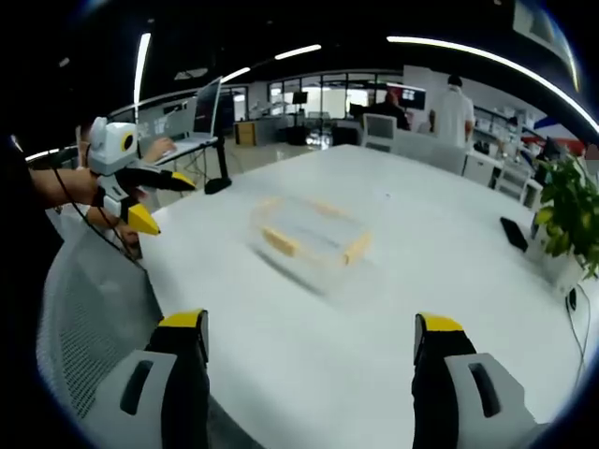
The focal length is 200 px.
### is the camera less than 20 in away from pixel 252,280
yes

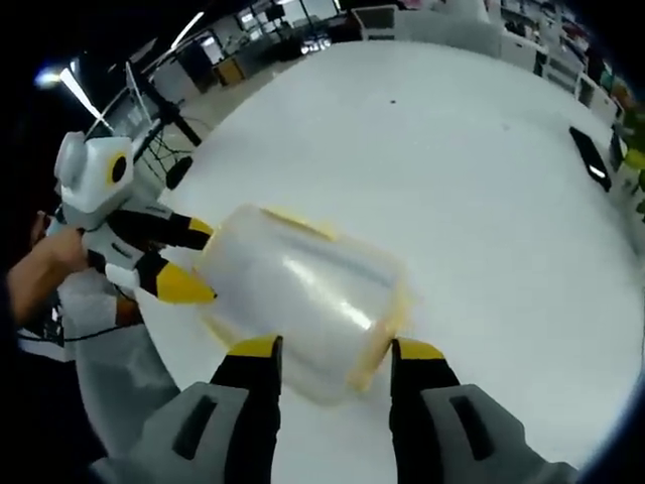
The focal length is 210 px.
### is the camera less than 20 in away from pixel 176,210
yes

